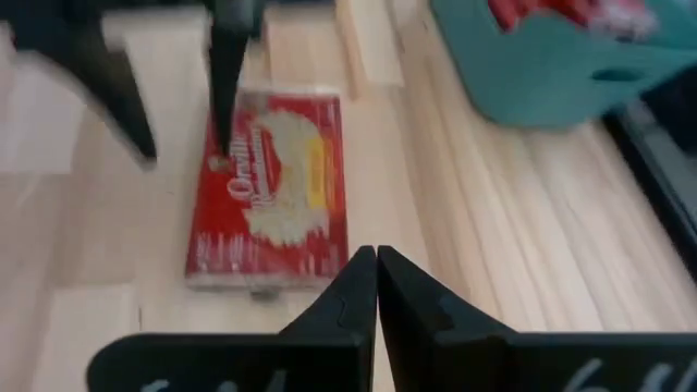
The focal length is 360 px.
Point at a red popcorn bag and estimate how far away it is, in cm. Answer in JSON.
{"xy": [269, 241], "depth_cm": 23.6}
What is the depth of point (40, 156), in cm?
23.3
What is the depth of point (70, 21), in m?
0.155
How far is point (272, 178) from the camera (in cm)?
25.7
